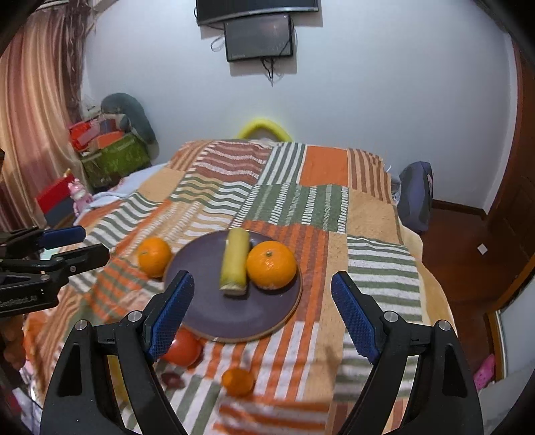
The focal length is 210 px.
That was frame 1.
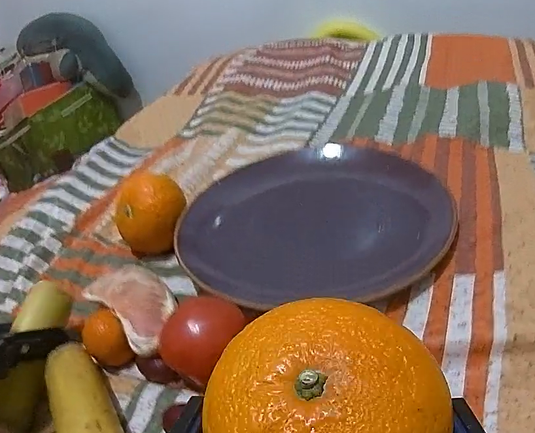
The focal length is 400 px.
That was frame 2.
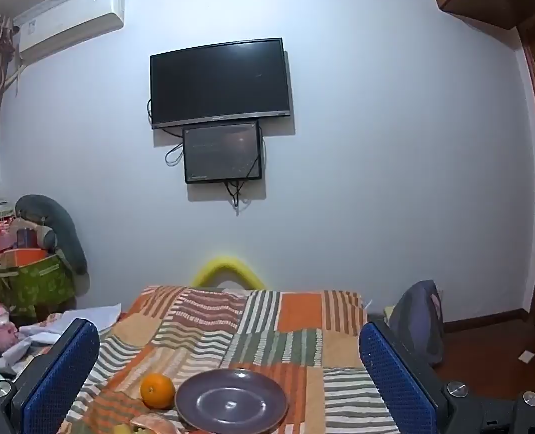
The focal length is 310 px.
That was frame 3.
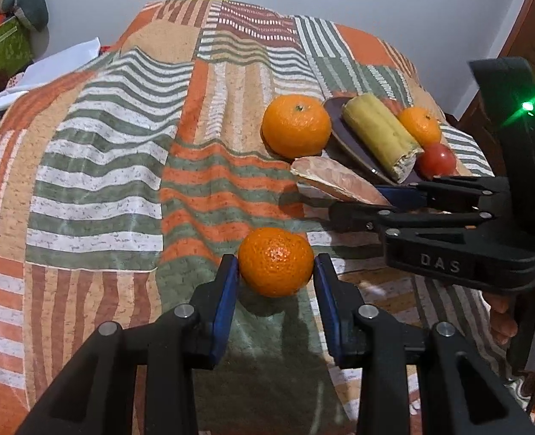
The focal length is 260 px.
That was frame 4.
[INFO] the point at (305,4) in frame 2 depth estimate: 124 centimetres
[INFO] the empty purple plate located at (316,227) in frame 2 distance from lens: 28 centimetres
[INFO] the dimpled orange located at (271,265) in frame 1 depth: 25 centimetres
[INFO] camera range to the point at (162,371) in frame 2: 21 centimetres
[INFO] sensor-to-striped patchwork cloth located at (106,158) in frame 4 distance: 17 centimetres
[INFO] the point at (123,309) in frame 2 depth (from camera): 23 centimetres
